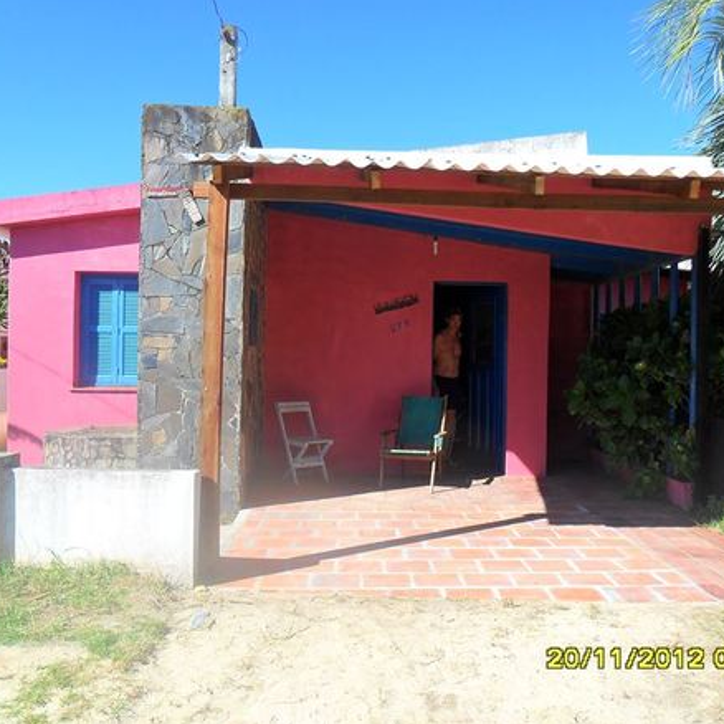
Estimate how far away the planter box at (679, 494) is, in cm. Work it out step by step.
Edges: (682, 480), (682, 510)
Physical span ≈ 27.5 cm
Span in pixels = 510 - 480 = 30 px
Focal length ≈ 710 px
Distance from the camera = focal length · physical span / span in pixels = 710 · 27.5 / 30 = 650.8 cm
